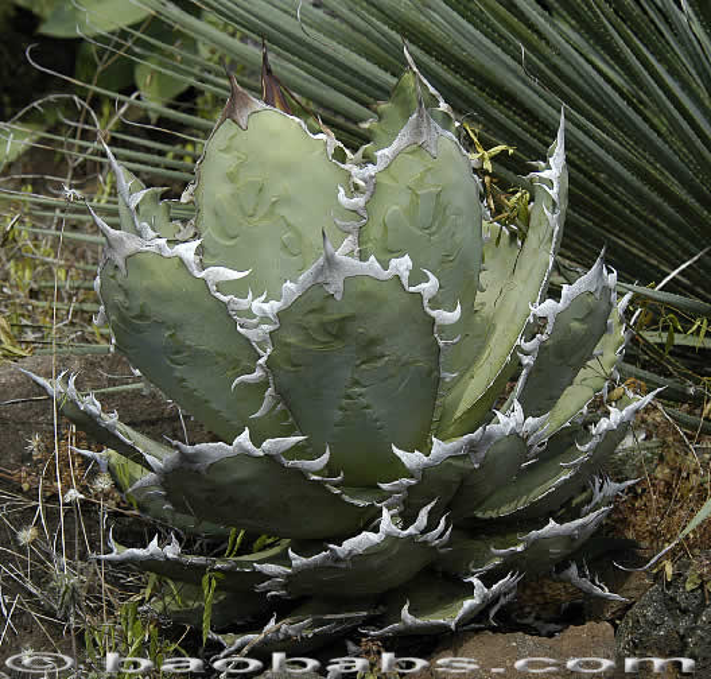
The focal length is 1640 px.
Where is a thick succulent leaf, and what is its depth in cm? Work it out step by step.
Location: (505, 301)
Edge pixels: (454, 435), (562, 117)
Size in the image = √((562 - 454)² + (435 - 117)²) = 336 px
Real size ≈ 28.1 cm
Distance = focal length · real size / size in the image = 1640 · 28.1 / 336 = 137.2 cm
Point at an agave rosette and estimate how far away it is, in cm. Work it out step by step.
Location: (358, 376)
Edge pixels: (213, 134), (498, 602)
Size in the image = √((498 - 213)² + (602 - 134)²) = 548 px
Real size ≈ 43.6 cm
Distance = focal length · real size / size in the image = 1640 · 43.6 / 548 = 130.5 cm
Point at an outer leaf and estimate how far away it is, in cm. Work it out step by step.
Location: (260, 489)
Edge pixels: (158, 468), (376, 513)
Size in the image = √((376 - 158)² + (513 - 468)²) = 223 px
Real size ≈ 17.0 cm
Distance = focal length · real size / size in the image = 1640 · 17.0 / 223 = 125.0 cm
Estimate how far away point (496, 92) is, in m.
1.627
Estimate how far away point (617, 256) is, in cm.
164.6
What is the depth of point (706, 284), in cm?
163.3
